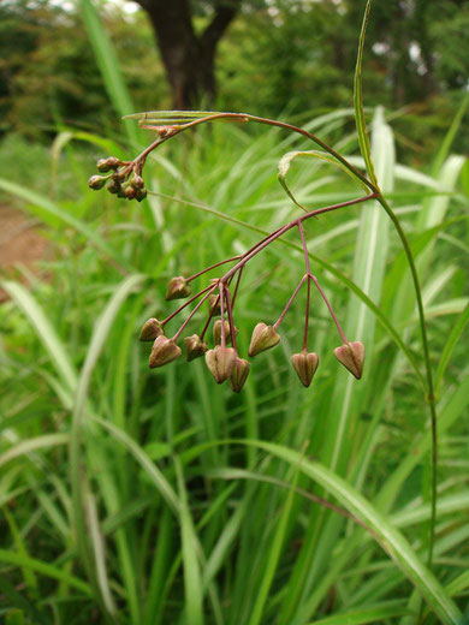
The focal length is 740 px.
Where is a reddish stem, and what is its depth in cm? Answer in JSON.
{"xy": [289, 227], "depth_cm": 13.5}
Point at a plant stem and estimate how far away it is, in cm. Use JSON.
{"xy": [427, 367], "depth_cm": 16.1}
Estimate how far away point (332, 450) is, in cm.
22.1
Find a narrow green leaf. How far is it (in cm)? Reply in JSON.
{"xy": [313, 155], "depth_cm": 13.6}
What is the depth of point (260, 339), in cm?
14.7
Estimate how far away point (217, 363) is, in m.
0.14
